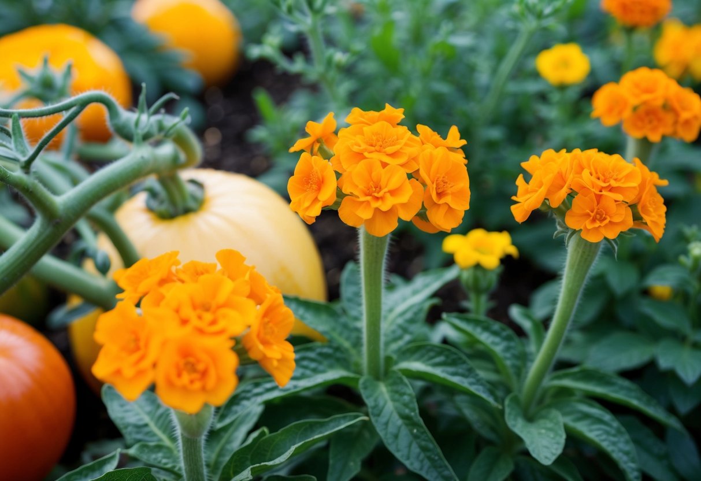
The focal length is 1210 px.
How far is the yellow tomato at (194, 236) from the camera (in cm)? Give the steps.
Endpoints: (69, 336), (314, 239)
Real size ≈ 20.0 cm
Size in pixels = √((314 − 69)² + (336 − 239)²) = 264 px
Distance from the camera = focal length × real size / size in pixels = 1210 × 20.0 / 264 = 91.7 cm
